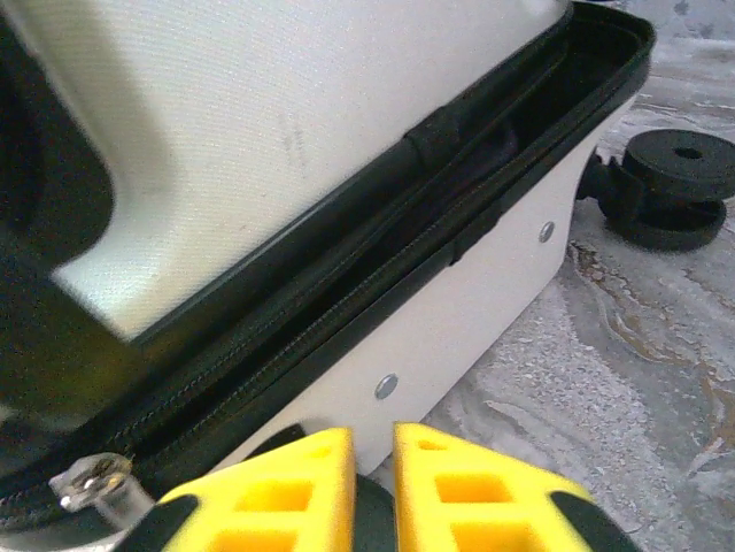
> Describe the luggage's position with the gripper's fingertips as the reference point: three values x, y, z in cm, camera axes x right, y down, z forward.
-0.9, -5.7, 2.6
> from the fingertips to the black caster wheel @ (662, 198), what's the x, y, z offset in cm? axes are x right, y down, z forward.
14.5, -7.4, 12.8
